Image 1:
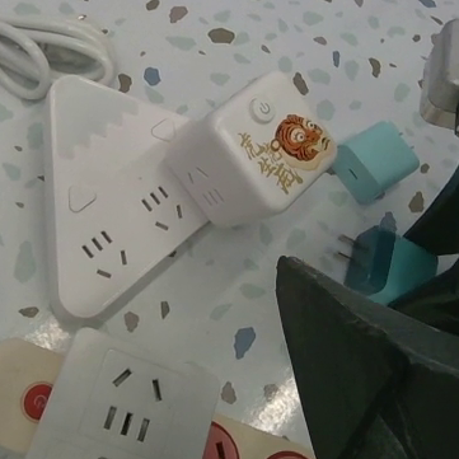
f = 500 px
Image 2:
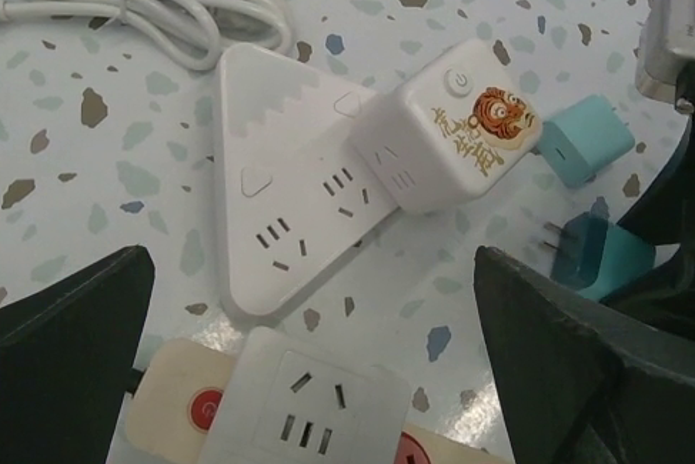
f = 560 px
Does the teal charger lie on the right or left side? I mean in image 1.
right
